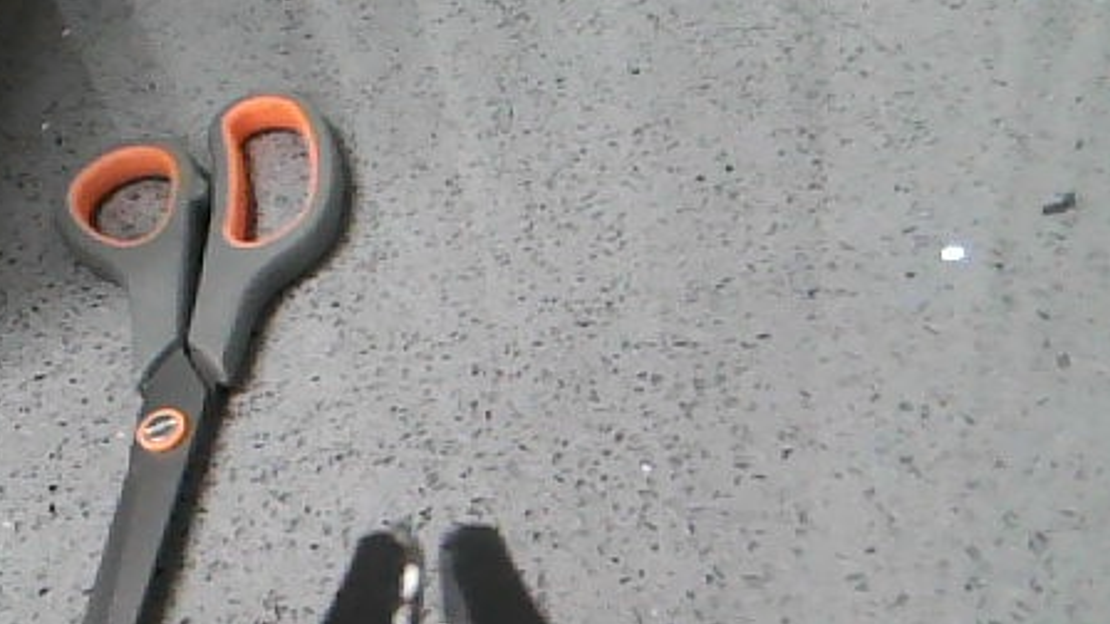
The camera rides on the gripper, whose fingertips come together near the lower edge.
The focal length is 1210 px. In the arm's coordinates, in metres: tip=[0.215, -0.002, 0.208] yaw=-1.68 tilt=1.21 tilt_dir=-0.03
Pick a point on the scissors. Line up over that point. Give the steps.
Scissors: pixel (201, 276)
Where the gripper would land: below the picture
Gap right in the picture: about -0.071 m
Gap up in the picture: about 0.155 m
Picture right, in the arm's axes = (cos(yaw), sin(yaw)) = (cos(-1.68), sin(-1.68)) = (-0.109, -0.994)
Picture up, in the arm's axes = (-sin(yaw), cos(yaw)) = (0.994, -0.109)
Move = gap right * picture right + gap up * picture up = -0.071 * (-0.109, -0.994) + 0.155 * (0.994, -0.109) = (0.162, 0.054) m
New position = tip + move = (0.215, -0.002) + (0.162, 0.054) = (0.377, 0.052) m
Distance to move = sqrt(0.162^2 + 0.054^2) = 0.171 m
Lined up already (within 0.02 m)? 0.171 >= 0.02, so no
